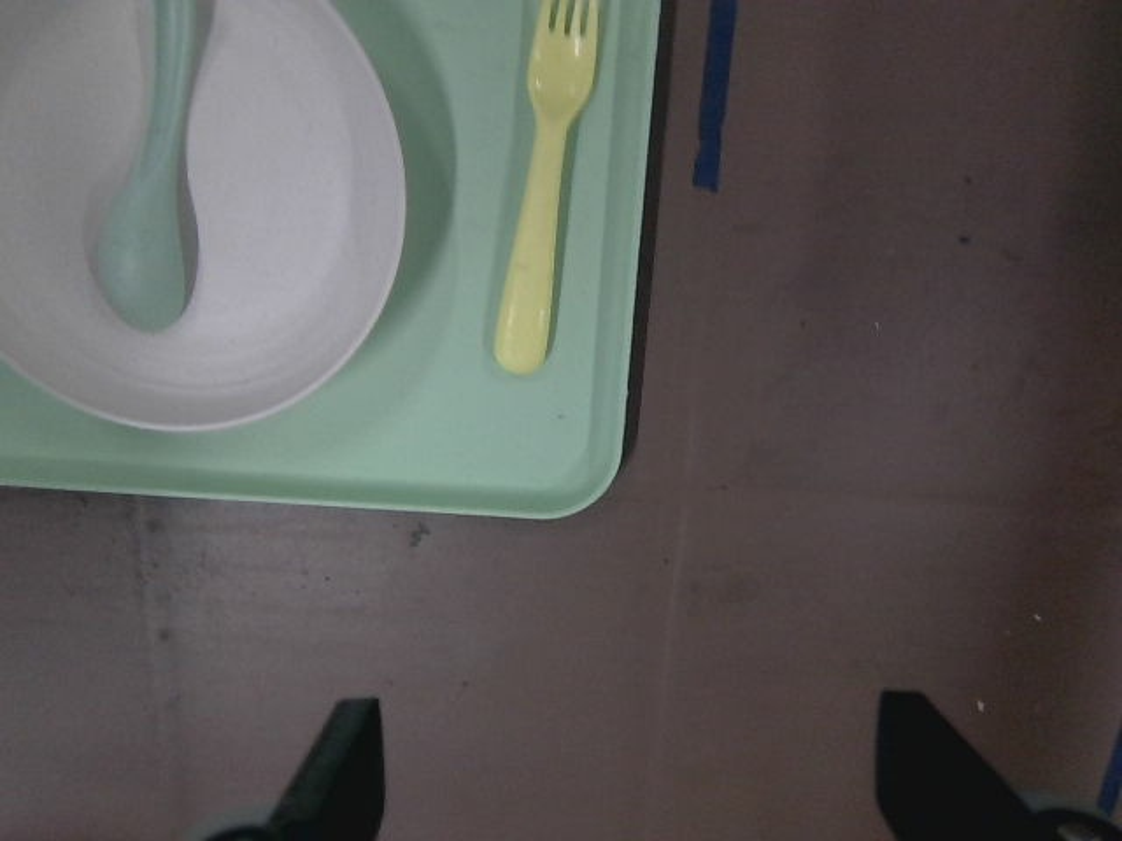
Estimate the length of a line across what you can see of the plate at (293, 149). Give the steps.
Actual size ≈ 15.1 cm
Edges: (202, 56), (202, 430)
Size in the image = 430 - 56 = 374 px
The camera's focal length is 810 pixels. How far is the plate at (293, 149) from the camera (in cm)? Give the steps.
Depth = focal length * actual size / size in the image = 810 * 15.1 / 374 = 32.7 cm
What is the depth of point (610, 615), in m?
0.39
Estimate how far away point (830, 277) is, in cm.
33.9
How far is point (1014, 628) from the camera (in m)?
0.38
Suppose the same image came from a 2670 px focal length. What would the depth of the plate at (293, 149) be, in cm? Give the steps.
Depth = focal length * actual size / size in the image = 2670 * 15.1 / 374 = 107.8 cm
